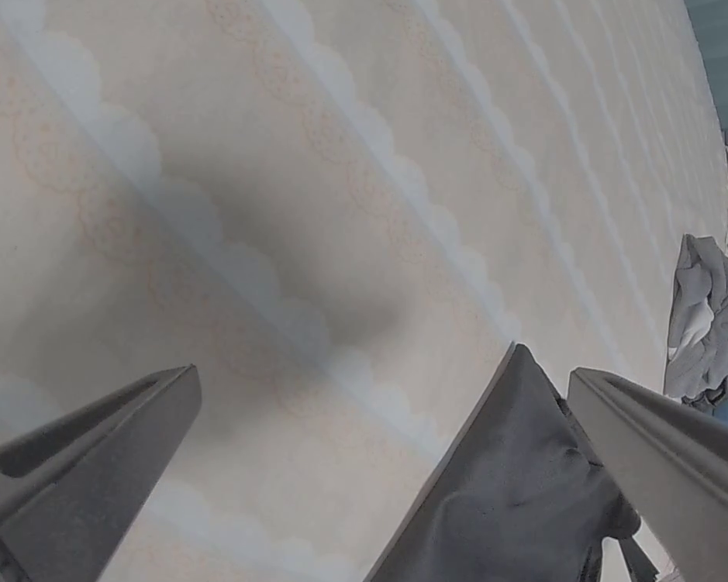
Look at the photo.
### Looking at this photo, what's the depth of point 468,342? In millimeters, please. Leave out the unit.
209

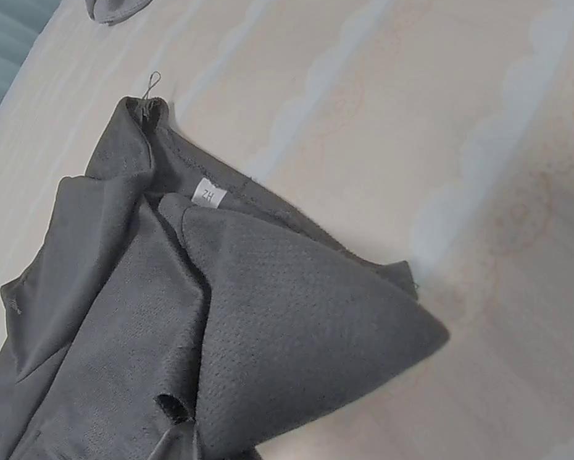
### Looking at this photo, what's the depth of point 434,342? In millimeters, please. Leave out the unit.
90

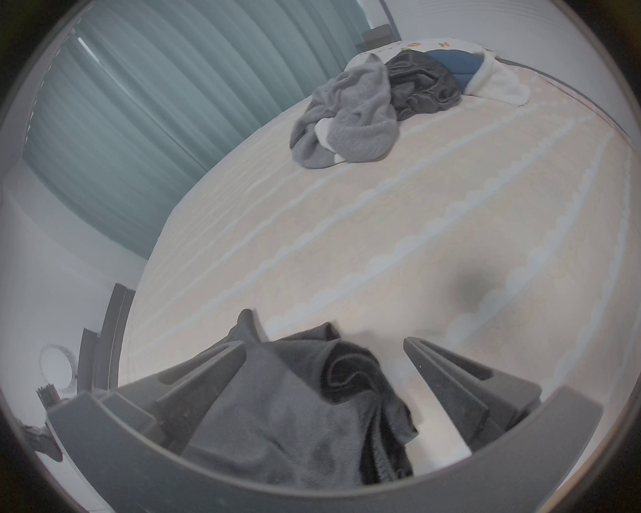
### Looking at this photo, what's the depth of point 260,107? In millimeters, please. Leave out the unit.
988

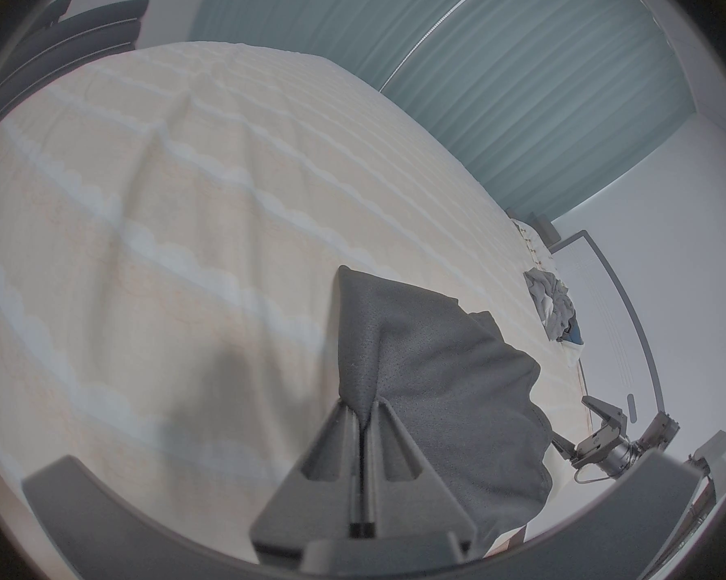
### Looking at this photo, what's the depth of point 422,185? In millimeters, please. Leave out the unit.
350

